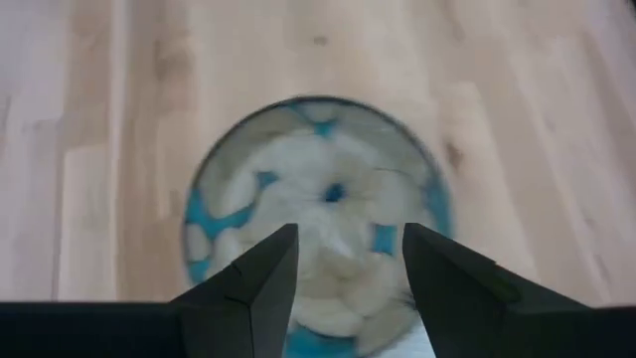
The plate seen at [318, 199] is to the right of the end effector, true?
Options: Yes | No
No
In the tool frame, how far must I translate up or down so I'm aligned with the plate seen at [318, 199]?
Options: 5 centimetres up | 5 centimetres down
5 centimetres down
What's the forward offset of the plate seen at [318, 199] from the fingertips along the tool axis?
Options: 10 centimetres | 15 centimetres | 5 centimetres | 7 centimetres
15 centimetres
